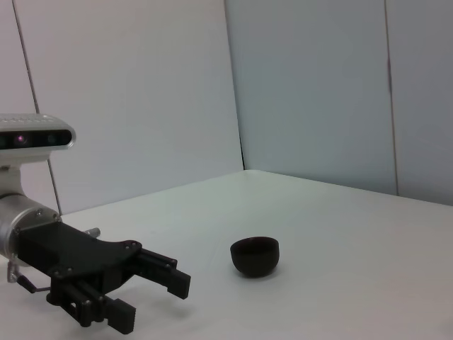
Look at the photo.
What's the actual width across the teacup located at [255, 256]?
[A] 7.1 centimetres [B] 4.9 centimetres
[B]
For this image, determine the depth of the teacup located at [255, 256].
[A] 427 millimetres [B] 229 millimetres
[A]
